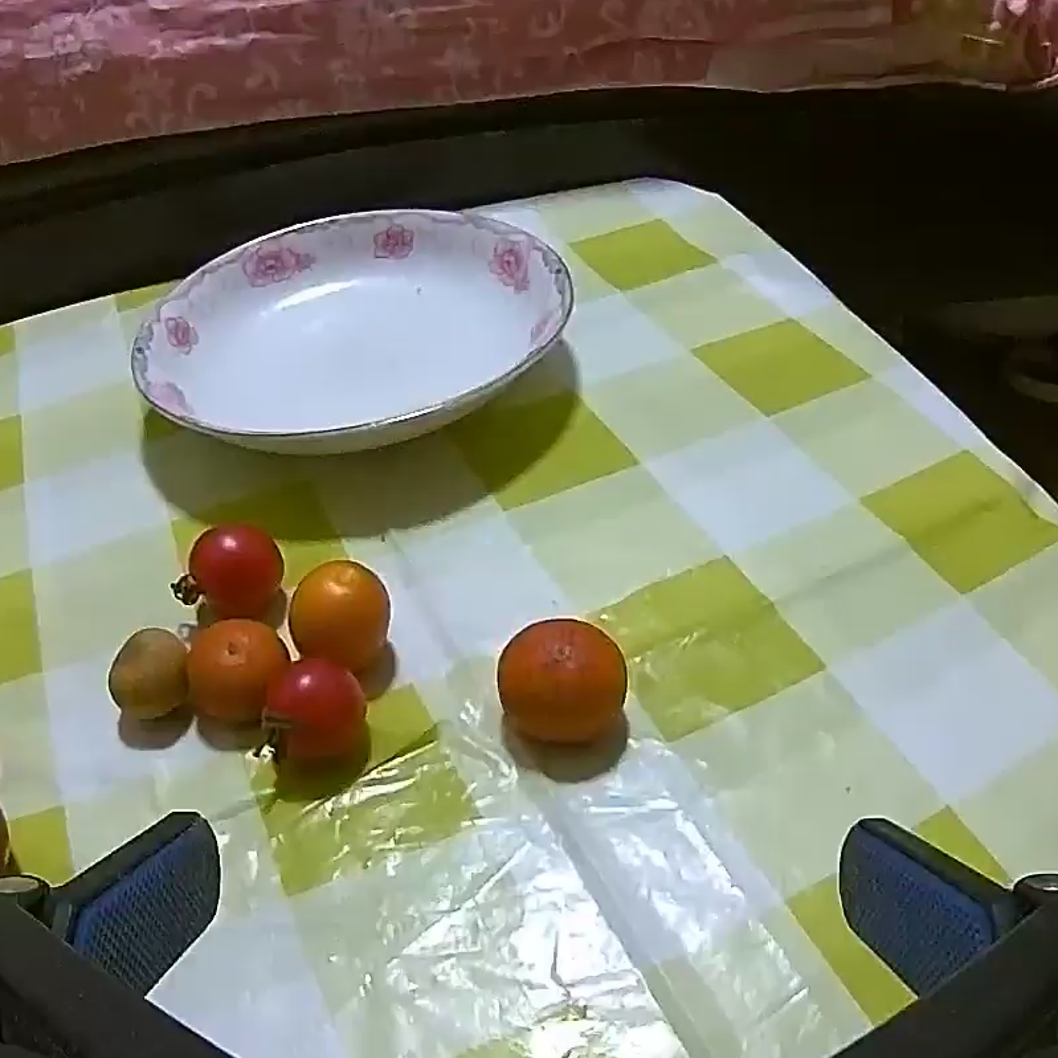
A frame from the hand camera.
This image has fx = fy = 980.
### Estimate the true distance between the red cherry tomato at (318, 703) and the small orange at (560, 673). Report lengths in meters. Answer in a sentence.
The segment joining the red cherry tomato at (318, 703) and the small orange at (560, 673) has a length of 0.063 meters.

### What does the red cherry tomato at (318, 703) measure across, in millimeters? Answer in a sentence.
Side to side, the width of the red cherry tomato at (318, 703) is about 27 millimeters.

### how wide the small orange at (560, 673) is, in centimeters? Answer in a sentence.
The real-world width of the small orange at (560, 673) is close to 3.3 centimeters.

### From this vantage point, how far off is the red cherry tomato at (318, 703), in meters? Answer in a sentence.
From the viewpoint of this photo, the red cherry tomato at (318, 703) is 0.248 meters away.

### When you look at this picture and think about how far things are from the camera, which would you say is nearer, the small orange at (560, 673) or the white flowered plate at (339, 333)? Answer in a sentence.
When the small orange at (560, 673) and the white flowered plate at (339, 333) are compared by distance to the camera, the closer is the small orange.

